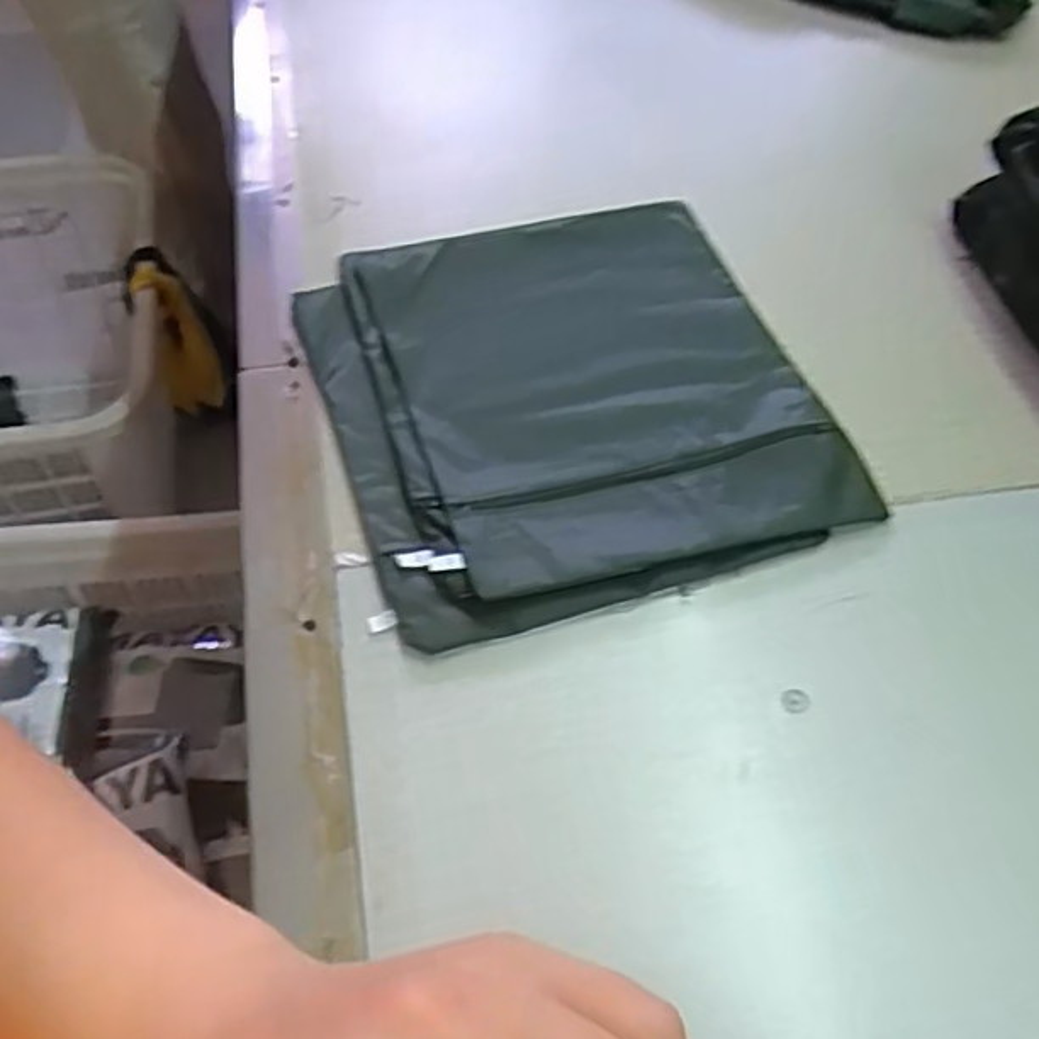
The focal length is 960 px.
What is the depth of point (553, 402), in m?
0.637
